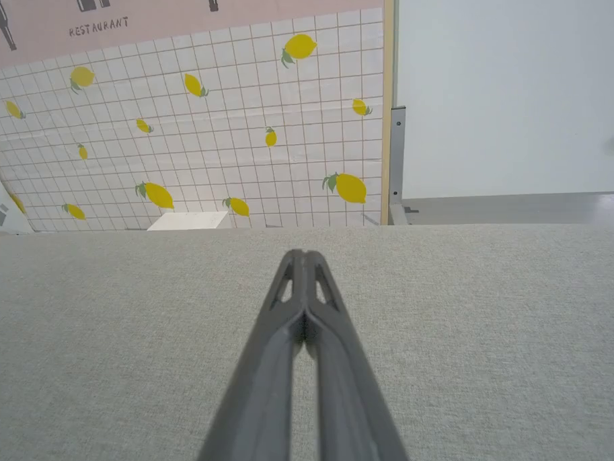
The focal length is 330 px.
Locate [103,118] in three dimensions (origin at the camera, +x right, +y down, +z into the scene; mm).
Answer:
(-562, -310, 887)

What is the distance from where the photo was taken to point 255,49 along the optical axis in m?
0.756

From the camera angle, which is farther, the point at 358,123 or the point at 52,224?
the point at 52,224

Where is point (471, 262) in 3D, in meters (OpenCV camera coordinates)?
(0.161, 0.031, 0.333)

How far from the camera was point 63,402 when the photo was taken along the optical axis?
22.9 cm

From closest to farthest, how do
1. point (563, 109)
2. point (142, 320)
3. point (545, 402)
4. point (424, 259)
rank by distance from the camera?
point (545, 402) → point (142, 320) → point (424, 259) → point (563, 109)

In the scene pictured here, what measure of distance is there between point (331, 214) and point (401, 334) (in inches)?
27.45

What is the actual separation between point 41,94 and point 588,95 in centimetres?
146.4

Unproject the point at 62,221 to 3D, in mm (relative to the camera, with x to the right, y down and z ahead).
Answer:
(-848, -30, 1105)

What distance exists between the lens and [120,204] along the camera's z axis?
1.032 metres

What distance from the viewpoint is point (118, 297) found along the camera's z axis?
1.068 ft

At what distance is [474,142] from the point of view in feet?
3.156

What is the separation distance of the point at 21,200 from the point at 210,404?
127.8 centimetres

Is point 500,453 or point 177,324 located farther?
point 177,324

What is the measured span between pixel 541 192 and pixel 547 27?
445 millimetres

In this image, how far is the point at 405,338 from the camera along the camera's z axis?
253 millimetres

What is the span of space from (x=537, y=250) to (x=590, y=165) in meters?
0.850

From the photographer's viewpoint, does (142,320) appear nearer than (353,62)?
Yes

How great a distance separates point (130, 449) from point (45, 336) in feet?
0.520

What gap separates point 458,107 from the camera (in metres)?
0.921

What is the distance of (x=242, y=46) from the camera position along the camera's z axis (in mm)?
754

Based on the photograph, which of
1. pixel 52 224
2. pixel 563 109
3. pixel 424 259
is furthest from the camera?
pixel 52 224

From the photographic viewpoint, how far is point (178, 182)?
0.960m
